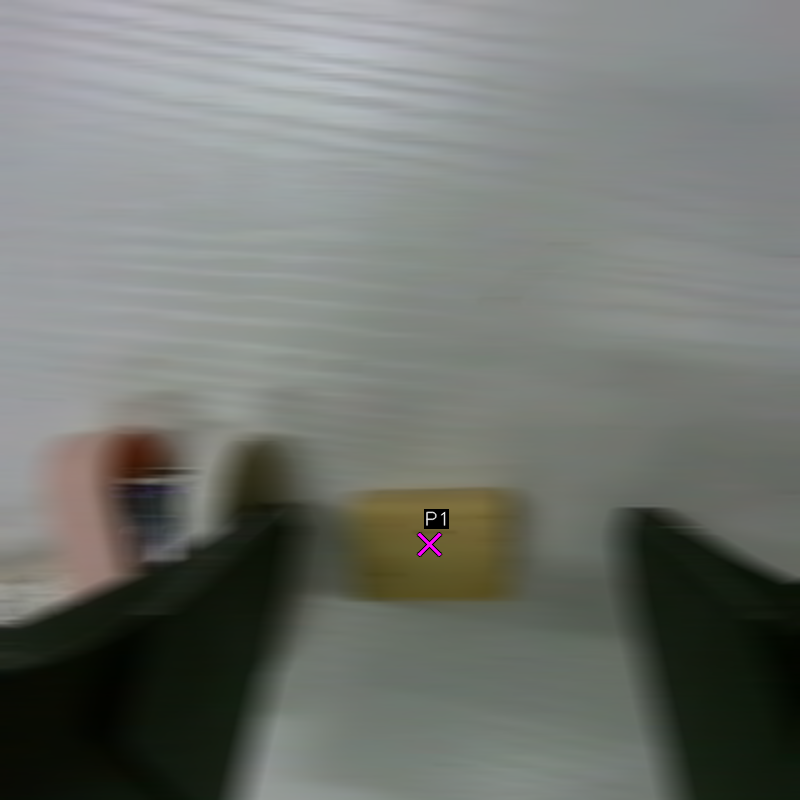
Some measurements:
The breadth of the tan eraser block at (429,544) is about 1.3 inches.
